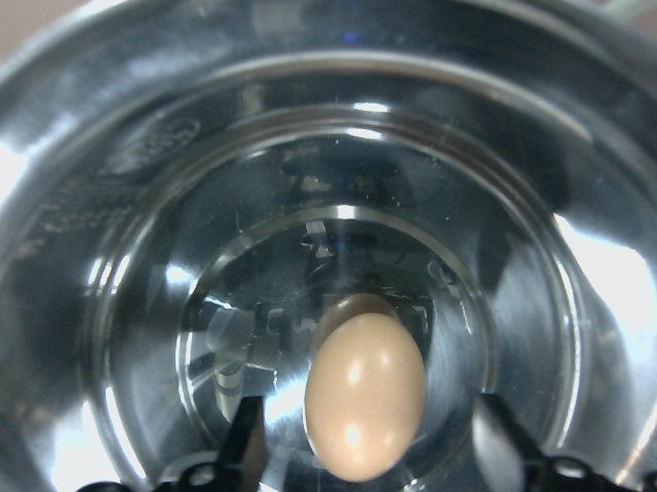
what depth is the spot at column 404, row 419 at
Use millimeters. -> 156 mm.
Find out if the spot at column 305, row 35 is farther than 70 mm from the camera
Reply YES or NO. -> YES.
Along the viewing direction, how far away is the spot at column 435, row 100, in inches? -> 5.1 in.
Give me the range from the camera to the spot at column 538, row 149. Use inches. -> 5.3 in.
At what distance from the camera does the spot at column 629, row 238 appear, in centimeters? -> 13.6 cm.
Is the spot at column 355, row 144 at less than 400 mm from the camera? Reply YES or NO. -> YES.
